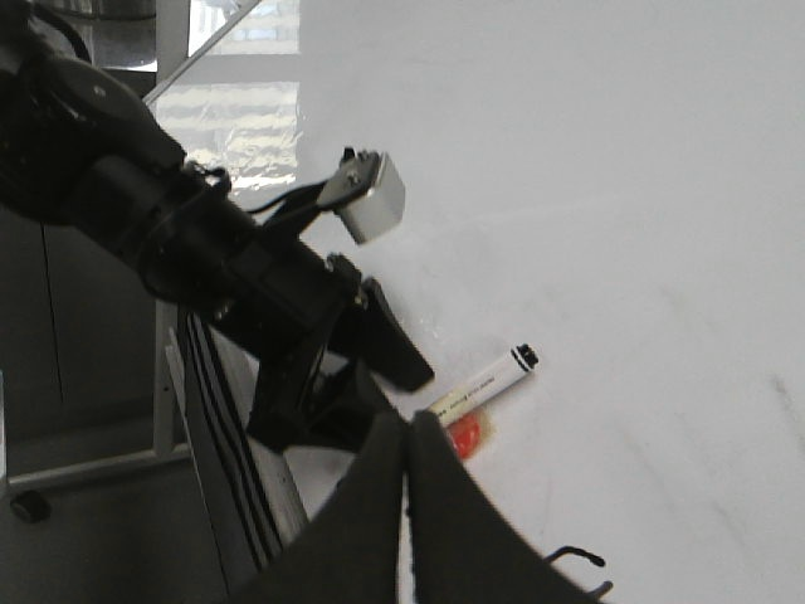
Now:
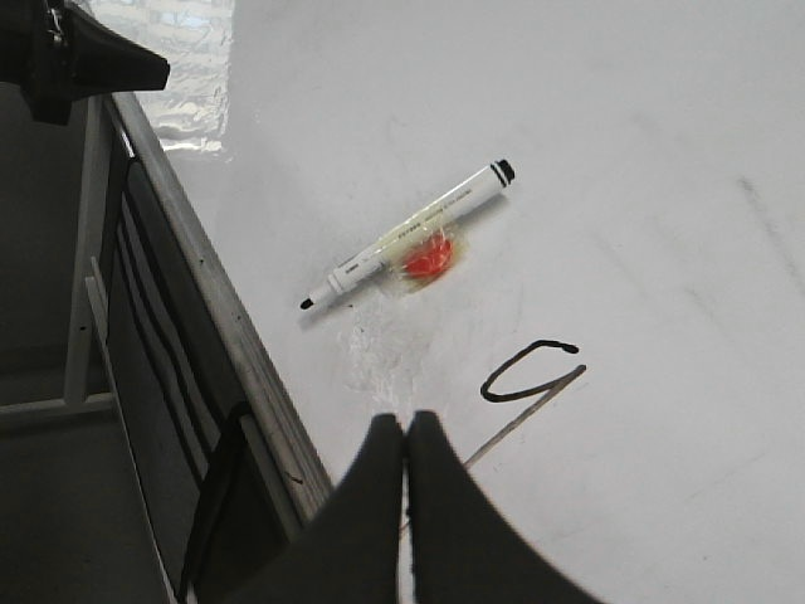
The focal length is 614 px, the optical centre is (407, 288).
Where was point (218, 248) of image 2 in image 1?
hidden
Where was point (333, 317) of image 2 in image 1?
hidden
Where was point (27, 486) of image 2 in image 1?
[125, 534]
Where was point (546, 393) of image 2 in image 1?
out of view
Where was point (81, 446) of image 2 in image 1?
[171, 493]
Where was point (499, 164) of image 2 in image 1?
[521, 350]
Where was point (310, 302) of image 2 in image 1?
hidden
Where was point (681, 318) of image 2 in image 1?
[709, 540]
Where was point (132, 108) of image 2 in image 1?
hidden
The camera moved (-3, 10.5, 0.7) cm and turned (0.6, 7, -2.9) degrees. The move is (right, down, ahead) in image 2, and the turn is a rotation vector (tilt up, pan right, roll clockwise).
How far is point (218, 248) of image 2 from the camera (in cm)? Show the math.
In image 1: hidden, so can't triangulate
Estimated depth ≈ 41.7 cm
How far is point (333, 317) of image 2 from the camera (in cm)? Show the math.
In image 1: hidden, so can't triangulate
Estimated depth ≈ 34.8 cm
